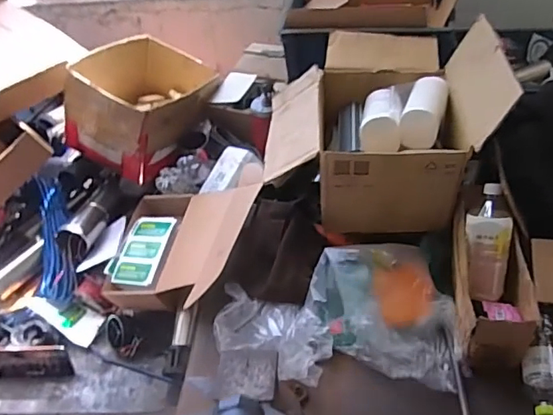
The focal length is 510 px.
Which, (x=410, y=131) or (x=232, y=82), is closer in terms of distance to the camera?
(x=410, y=131)

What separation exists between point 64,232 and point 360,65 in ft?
2.474

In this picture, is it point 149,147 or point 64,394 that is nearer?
point 64,394

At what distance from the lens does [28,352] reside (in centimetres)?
110.1

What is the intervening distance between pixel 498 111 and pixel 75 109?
36.78 inches

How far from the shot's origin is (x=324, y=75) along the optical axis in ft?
3.719

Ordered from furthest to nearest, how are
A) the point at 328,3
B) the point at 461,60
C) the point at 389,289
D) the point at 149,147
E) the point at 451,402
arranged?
the point at 328,3 > the point at 149,147 > the point at 461,60 > the point at 389,289 > the point at 451,402

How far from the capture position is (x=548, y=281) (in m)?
0.883

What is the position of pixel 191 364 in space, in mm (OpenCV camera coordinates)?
(-155, 292, 934)

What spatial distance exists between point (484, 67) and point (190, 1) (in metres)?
1.055

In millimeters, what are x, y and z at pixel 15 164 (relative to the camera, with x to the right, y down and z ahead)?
(-572, -89, 1194)

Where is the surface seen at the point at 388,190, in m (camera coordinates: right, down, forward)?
(0.209, -0.028, 0.931)

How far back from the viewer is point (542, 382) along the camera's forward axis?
31.31 inches

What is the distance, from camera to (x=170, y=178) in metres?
1.202

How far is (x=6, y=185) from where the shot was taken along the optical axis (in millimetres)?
1200

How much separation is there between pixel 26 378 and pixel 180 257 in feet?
1.374

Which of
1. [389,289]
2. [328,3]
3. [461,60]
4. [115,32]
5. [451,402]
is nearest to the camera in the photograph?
[451,402]

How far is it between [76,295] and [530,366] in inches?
37.68

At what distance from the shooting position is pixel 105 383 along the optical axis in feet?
3.496

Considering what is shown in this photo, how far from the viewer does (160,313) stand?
1.109 metres

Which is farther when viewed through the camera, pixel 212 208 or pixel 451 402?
pixel 212 208

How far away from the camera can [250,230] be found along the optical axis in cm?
100.0

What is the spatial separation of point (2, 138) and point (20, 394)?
56.3cm
